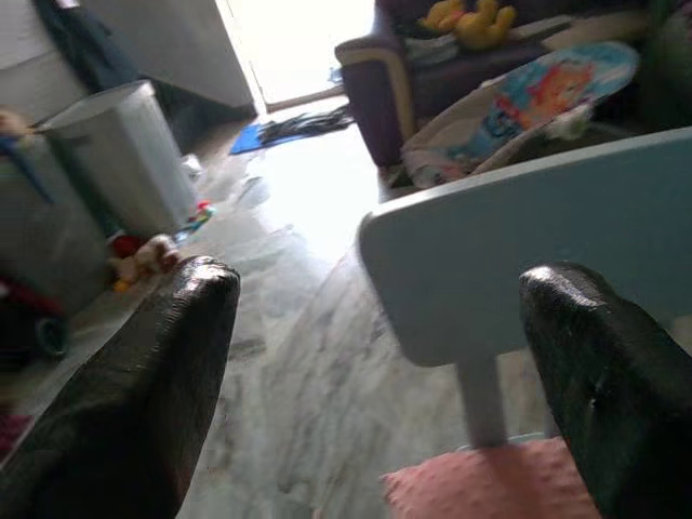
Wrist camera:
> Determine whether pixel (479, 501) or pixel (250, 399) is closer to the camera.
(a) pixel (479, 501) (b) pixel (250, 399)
a
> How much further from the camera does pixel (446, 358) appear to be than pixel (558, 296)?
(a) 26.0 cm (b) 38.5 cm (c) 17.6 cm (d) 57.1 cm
b
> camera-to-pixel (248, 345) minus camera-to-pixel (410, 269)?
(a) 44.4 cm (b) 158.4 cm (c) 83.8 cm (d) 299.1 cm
c
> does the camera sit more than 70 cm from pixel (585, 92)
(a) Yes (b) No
a
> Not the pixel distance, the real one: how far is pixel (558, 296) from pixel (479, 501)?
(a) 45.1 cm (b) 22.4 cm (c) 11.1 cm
a
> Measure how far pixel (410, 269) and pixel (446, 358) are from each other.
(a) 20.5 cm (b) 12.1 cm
b
